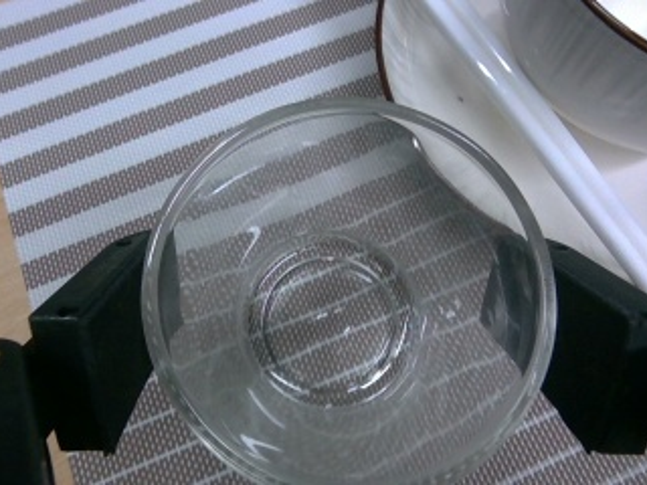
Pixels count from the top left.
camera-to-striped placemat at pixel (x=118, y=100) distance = 18 centimetres
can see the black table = No
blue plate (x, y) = No blue plate in this image
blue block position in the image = Not in view
